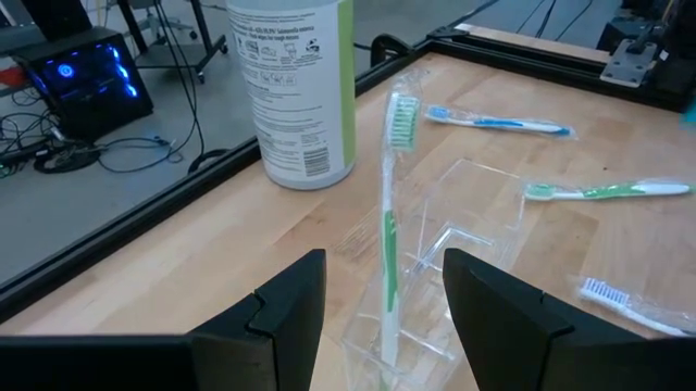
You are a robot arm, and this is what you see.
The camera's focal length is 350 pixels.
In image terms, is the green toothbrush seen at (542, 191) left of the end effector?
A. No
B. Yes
A. No
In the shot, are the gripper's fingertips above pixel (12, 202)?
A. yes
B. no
B. no
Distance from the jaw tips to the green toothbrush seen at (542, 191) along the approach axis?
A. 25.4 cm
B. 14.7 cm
A. 25.4 cm
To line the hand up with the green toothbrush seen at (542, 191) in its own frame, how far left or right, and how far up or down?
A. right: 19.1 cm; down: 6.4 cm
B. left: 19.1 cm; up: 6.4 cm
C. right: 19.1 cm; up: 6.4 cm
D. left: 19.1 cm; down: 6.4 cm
A. right: 19.1 cm; down: 6.4 cm
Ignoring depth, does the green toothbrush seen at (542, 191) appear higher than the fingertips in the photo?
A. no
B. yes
B. yes
